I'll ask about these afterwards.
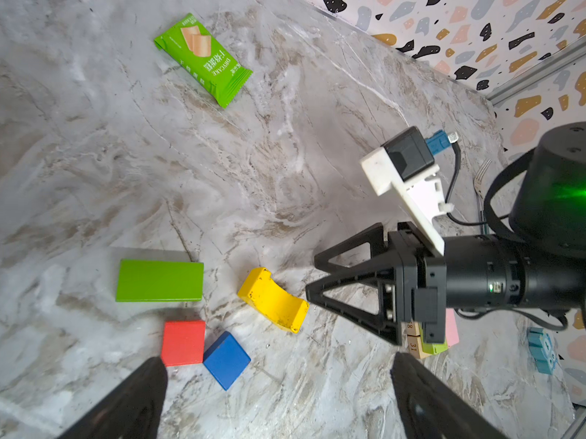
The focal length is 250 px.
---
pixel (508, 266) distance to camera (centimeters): 19
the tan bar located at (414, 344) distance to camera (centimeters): 32
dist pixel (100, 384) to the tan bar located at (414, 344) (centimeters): 33
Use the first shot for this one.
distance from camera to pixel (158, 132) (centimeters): 22
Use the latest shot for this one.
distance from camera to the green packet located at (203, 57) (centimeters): 25
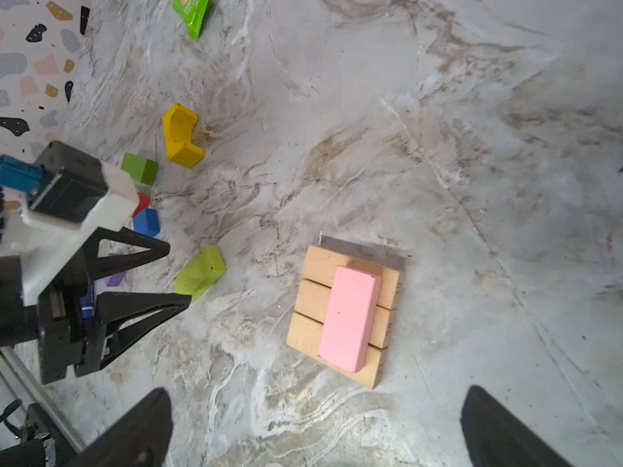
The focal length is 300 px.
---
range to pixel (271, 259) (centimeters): 27
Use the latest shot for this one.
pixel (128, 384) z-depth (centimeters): 36
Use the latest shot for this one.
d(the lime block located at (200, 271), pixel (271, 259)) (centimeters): 8
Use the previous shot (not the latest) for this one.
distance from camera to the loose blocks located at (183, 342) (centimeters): 18
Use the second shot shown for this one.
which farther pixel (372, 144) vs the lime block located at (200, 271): lime block located at (200, 271)
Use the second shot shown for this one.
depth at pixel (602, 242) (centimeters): 15
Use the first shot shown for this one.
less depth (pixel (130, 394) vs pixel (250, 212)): pixel (130, 394)
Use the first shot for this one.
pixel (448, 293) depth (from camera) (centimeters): 20
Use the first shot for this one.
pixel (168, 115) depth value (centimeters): 23
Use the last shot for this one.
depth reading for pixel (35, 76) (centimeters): 59
